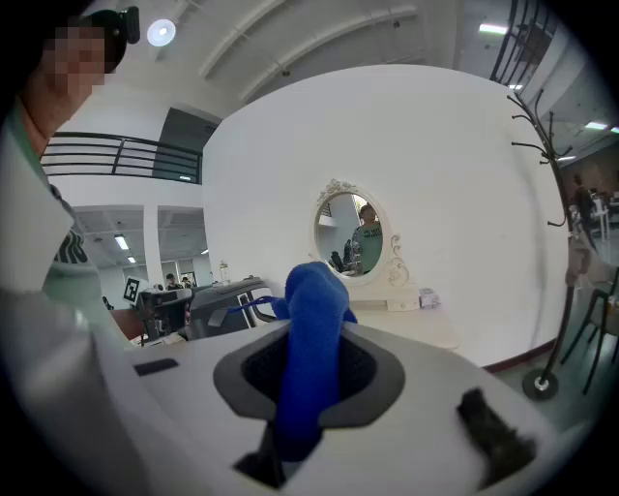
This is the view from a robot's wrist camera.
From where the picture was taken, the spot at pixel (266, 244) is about 138.2cm away.
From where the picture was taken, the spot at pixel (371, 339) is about 7.3cm away.
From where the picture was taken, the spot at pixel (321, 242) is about 107.3cm away.
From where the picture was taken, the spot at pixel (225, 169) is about 177.1cm away.
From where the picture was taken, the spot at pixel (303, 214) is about 112.2cm away.
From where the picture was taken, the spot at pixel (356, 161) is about 86.3cm away.
